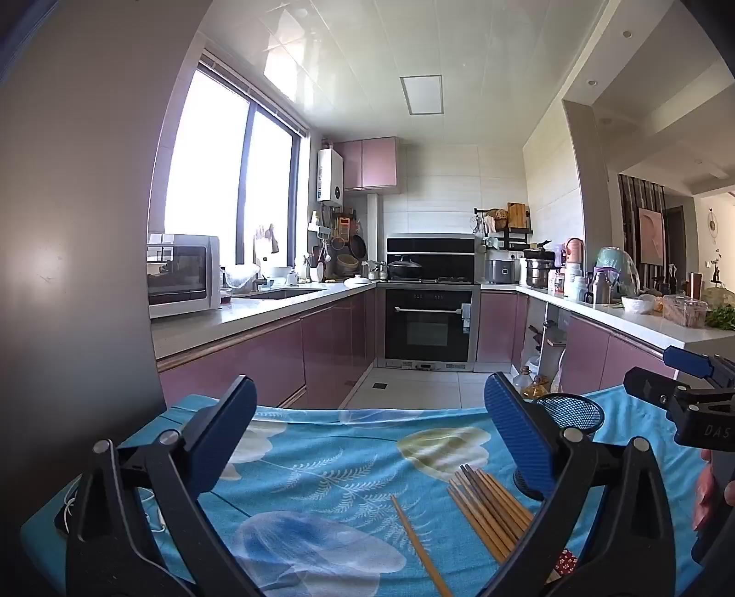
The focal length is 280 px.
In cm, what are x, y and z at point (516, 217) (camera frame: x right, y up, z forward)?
(152.4, 82.6, 259.9)

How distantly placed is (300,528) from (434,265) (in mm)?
2709

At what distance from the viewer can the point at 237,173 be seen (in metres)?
1.638

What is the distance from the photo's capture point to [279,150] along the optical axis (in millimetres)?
2144

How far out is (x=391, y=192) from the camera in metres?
2.887

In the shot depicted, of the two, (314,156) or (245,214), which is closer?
(245,214)

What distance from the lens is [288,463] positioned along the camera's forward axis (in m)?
0.297

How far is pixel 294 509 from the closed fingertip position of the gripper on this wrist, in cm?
21.7

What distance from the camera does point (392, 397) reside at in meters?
2.004

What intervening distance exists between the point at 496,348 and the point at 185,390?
237.8cm

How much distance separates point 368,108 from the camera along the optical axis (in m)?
2.050

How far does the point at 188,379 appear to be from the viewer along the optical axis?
0.561 meters

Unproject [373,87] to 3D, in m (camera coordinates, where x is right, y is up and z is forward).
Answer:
(0.022, 1.581, 1.714)

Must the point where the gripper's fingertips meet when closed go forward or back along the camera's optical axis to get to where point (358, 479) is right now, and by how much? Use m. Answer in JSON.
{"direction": "forward", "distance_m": 0.147}

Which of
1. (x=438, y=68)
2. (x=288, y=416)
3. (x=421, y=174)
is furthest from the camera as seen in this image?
(x=421, y=174)

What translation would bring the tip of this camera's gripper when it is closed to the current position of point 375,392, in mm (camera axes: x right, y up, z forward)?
(44, -703, 1962)

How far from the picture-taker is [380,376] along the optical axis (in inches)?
94.04

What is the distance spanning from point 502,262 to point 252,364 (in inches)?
90.86

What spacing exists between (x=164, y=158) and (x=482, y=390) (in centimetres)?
254.8

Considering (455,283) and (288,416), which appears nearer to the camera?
(288,416)

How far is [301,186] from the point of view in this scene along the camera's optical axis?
238.8cm

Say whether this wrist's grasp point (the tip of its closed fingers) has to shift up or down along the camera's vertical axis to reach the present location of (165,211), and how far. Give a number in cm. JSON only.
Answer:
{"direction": "up", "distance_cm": 42.6}

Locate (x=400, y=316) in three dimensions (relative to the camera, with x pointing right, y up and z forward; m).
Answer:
(0.271, -0.174, 2.502)

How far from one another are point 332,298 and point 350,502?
4.305ft

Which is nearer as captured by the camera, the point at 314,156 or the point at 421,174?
the point at 314,156

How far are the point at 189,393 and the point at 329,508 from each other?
518mm

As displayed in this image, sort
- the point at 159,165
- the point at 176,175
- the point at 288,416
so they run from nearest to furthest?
the point at 288,416, the point at 159,165, the point at 176,175
